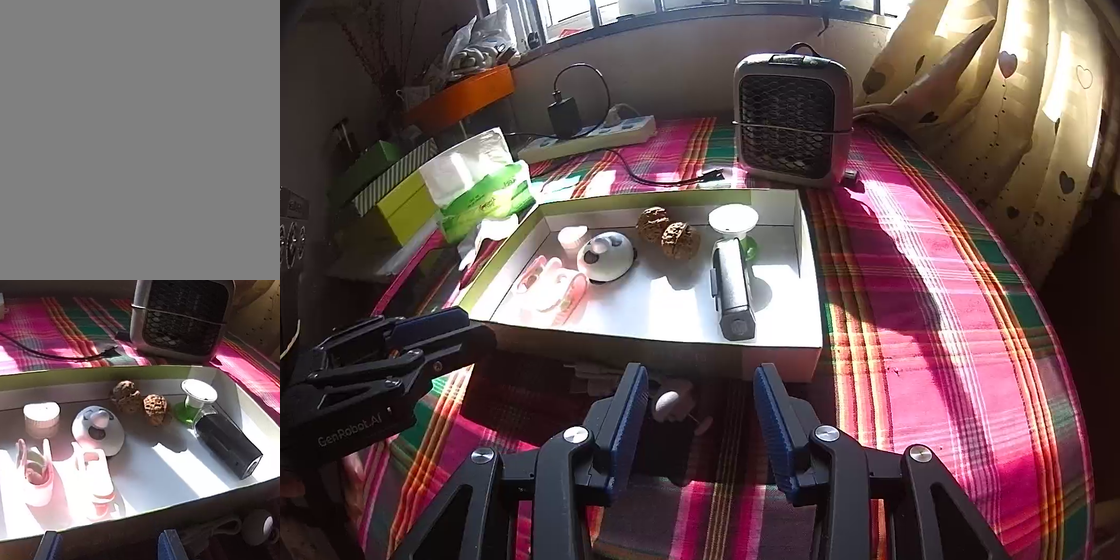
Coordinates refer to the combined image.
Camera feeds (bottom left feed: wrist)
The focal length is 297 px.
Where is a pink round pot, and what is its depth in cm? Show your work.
Position in the image: (40, 420)
Endpoints: (25, 422), (59, 419)
Apparent size = sqrt((59 - 25)^2 + (422 - 419)^2) = 34 px
Real size ≈ 2.6 cm
Distance = focal length * real size / apparent size = 297 * 2.6 / 34 = 22.7 cm
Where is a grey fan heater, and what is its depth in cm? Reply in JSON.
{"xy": [180, 309], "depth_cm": 30.9}
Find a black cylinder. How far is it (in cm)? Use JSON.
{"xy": [228, 444], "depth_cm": 22.4}
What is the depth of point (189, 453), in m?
0.239
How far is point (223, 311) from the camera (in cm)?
30.5
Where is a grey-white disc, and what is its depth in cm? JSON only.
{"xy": [98, 432], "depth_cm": 21.2}
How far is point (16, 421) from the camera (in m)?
0.233
